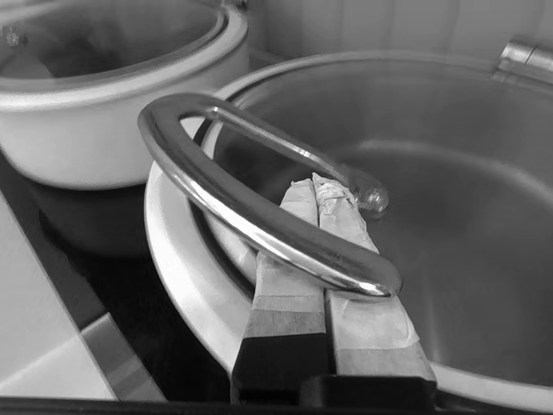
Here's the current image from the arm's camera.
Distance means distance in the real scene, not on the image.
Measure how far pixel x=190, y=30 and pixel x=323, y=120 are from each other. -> About 0.281 meters
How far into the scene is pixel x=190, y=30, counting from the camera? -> About 0.491 meters
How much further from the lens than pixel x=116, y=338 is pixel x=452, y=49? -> About 0.118 meters
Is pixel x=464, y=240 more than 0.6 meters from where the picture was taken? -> Nope
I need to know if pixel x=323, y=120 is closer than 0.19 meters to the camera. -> Nope
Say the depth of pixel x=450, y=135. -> About 0.323 meters
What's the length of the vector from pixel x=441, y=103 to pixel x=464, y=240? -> About 0.129 meters
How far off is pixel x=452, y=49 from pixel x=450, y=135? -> About 0.131 meters
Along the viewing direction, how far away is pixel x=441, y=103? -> About 0.326 meters
